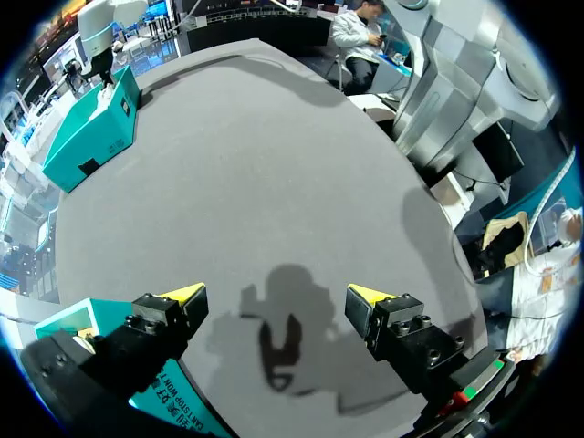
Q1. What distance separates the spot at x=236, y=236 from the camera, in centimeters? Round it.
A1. 30 centimeters

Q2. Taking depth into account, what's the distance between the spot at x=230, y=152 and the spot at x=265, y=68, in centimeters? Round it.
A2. 41 centimeters

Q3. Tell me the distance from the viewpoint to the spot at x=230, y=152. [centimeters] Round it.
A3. 36 centimeters

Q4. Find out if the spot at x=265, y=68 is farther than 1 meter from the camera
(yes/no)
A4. No

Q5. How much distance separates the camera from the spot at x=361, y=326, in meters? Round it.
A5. 0.09 meters

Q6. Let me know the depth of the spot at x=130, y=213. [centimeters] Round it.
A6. 30 centimeters

